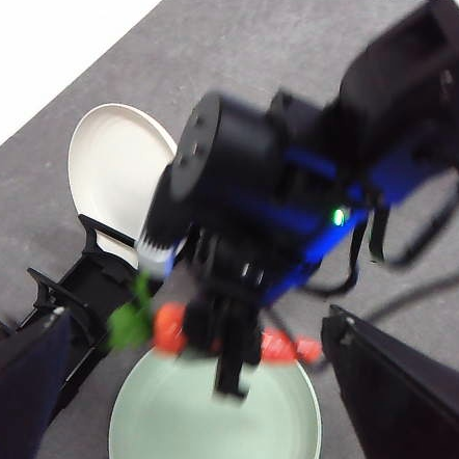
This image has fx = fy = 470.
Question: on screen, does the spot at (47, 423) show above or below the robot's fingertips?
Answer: The spot at (47, 423) appears below the robot's fingertips in the frame.

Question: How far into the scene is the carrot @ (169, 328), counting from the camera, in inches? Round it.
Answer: 13 inches.

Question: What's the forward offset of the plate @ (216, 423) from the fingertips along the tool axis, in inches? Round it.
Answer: 10 inches in the pointing direction.

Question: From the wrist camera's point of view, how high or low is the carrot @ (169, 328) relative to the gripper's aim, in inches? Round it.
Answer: 4 inches down relative to the gripper axis.

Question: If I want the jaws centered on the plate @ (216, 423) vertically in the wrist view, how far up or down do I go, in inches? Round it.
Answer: Around 10 inches down, I think.

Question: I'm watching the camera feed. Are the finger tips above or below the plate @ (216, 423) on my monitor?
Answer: The finger tips appear above the plate @ (216, 423) in the photo.

